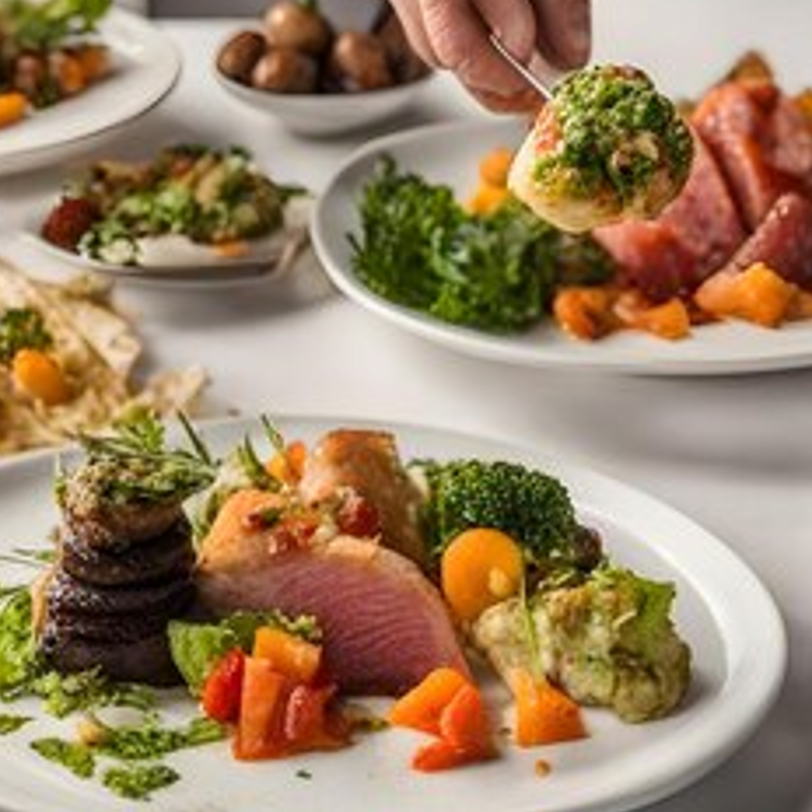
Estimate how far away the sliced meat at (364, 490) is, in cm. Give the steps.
Edges: (325, 433), (423, 563)
Physical span ≈ 12.2 cm
Apparent span = √((423 − 325)² + (563 − 433)²) = 163 px
Focal length ≈ 2830 px
Depth = focal length × physical span / apparent span = 2830 × 12.2 / 163 = 211.8 cm
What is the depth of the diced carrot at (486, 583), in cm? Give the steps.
Edges: (442, 595), (520, 548)
Physical span ≈ 6.7 cm
Apparent span = √((520 − 442)² + (595 − 548)²) = 91 px
Depth = focal length × physical span / apparent span = 2830 × 6.7 / 91 = 208.4 cm
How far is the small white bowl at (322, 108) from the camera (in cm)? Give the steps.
Edges: (213, 75), (432, 81)
Physical span ≈ 23.1 cm
Apparent span = √((432 − 213)² + (81 − 75)²) = 219 px
Depth = focal length × physical span / apparent span = 2830 × 23.1 / 219 = 298.5 cm
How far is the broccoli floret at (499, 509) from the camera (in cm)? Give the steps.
Edges: (423, 515), (594, 533)
Physical span ≈ 12.8 cm
Apparent span = √((594 − 423)² + (533 − 515)²) = 172 px
Depth = focal length × physical span / apparent span = 2830 × 12.8 / 172 = 210.6 cm
